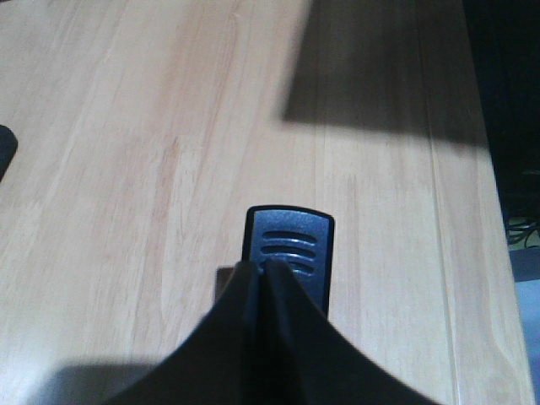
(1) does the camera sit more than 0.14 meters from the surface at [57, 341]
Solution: Yep
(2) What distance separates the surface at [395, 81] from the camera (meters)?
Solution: 0.297 meters
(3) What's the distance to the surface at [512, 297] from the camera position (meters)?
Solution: 0.229 meters
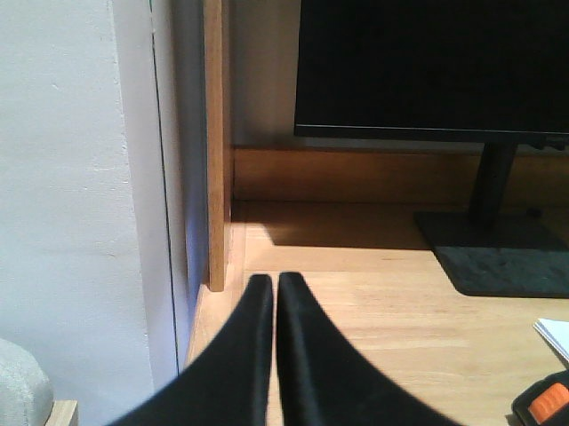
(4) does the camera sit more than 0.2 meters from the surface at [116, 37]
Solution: Yep
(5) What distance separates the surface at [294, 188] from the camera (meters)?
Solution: 0.660 meters
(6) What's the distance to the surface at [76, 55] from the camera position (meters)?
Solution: 0.348 meters
